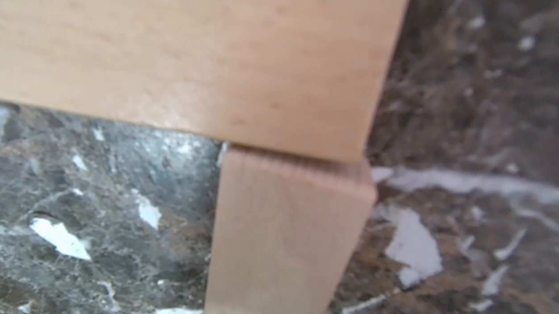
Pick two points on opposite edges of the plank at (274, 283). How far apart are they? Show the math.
Physical size ≈ 2.9 cm
Edges: (208, 276), (334, 291)
Apparent size = √((334 − 208)² + (291 − 276)²) = 127 px
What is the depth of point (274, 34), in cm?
4.4
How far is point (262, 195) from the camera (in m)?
0.059
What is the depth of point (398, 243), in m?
0.075
